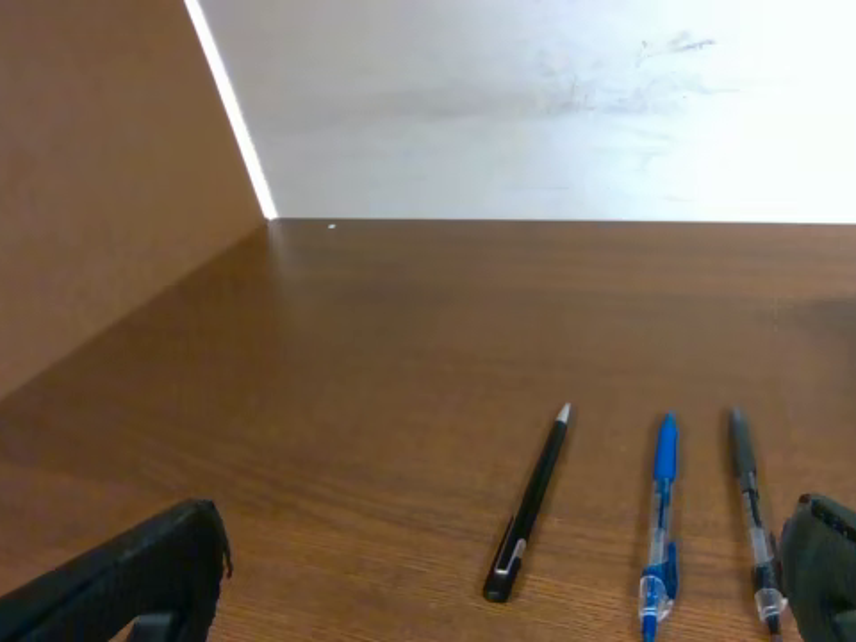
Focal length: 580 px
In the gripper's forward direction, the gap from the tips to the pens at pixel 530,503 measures 6.5 in.
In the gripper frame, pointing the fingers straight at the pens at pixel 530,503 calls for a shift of 0.4 in right and 6.0 in down.
